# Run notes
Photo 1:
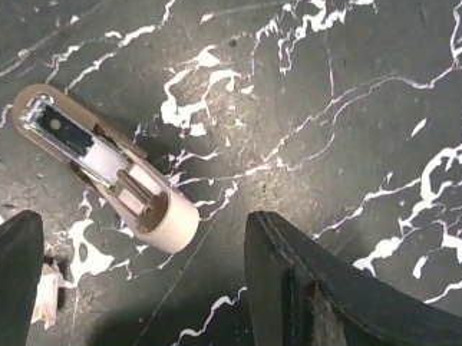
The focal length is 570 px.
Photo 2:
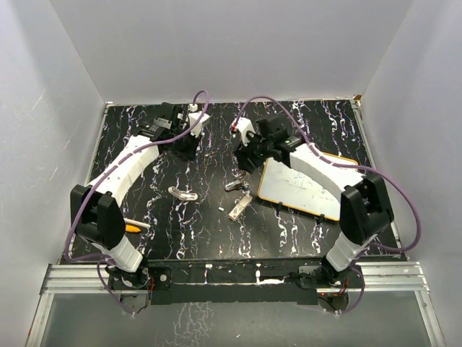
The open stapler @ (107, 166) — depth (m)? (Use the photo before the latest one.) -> 0.254
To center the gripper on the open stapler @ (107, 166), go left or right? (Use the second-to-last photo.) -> left
